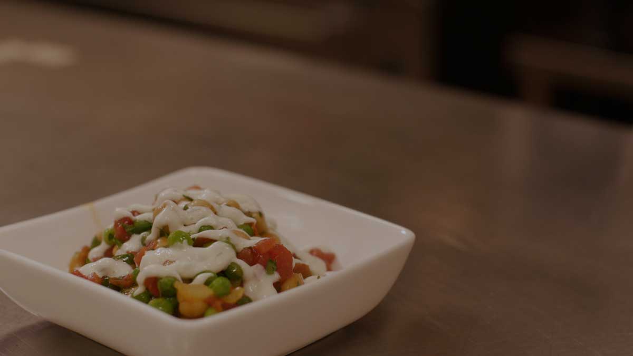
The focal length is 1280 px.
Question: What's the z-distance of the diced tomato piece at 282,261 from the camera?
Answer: ~53.8 cm

